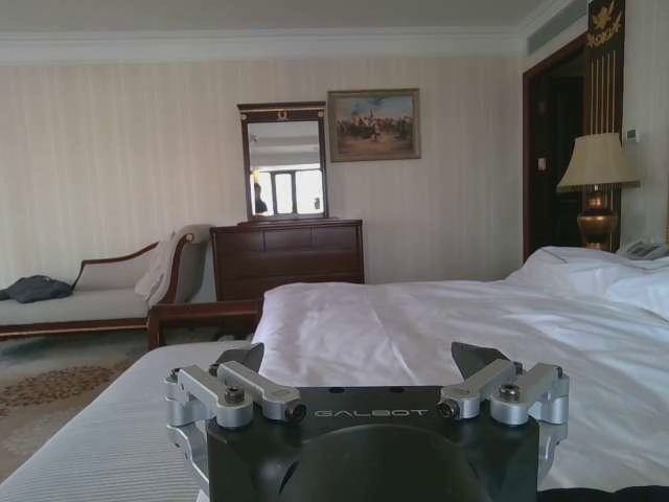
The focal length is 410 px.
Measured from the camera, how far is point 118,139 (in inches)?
135.52

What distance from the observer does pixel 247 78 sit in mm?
3485

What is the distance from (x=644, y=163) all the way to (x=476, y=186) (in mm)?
1437

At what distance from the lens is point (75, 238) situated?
137.06 inches

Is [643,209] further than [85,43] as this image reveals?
No

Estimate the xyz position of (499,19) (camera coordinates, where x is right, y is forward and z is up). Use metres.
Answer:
(1.370, 3.451, 2.007)

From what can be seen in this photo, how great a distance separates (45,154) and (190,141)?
3.911 feet

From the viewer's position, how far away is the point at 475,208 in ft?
12.335

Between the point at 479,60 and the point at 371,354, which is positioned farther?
the point at 479,60

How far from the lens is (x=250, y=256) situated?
3169 mm

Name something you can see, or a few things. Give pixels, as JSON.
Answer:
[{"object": "T-shirt", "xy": [627, 494]}]

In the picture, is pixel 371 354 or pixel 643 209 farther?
pixel 643 209

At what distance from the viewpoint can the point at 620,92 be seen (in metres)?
2.555

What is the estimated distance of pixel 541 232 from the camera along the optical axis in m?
3.629

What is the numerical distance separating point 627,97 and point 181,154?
3266 millimetres

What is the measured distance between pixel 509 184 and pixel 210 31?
2903 mm

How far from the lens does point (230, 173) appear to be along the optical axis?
3.548 metres

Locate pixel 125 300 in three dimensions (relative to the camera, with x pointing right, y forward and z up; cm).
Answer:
(-149.6, 291.4, -30.9)
